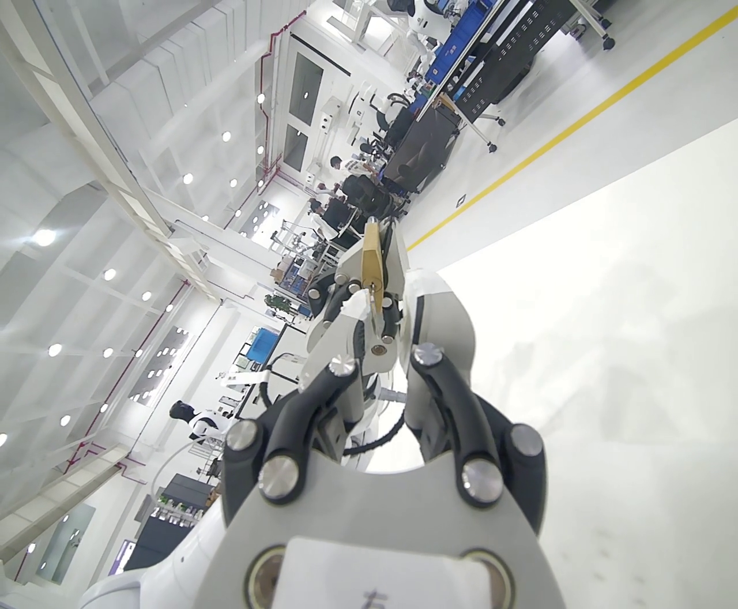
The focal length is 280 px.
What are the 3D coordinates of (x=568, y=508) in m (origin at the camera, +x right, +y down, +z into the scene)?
(0.168, 0.191, 0.222)

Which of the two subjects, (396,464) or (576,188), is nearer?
(396,464)

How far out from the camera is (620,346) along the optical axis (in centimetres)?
25.1

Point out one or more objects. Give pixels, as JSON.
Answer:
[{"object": "thin key", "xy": [377, 324]}, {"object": "keyhole", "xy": [374, 284]}]

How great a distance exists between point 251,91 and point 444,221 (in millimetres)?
4673

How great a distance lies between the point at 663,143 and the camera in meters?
1.020

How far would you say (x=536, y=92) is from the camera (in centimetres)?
232.7

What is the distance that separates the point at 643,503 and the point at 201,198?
252.67 inches

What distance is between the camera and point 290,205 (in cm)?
614.5

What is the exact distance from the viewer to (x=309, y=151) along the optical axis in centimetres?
598.0

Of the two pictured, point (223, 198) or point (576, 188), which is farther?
point (223, 198)

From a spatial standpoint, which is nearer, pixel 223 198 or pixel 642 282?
pixel 642 282

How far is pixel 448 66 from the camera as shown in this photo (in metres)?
1.859

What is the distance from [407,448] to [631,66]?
86.06 inches

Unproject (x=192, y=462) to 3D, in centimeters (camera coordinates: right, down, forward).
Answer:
(-346.8, 337.3, 500.6)

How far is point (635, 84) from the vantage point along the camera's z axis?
1295 millimetres

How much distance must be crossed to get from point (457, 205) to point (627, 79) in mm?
1434

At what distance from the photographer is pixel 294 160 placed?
627.7 cm
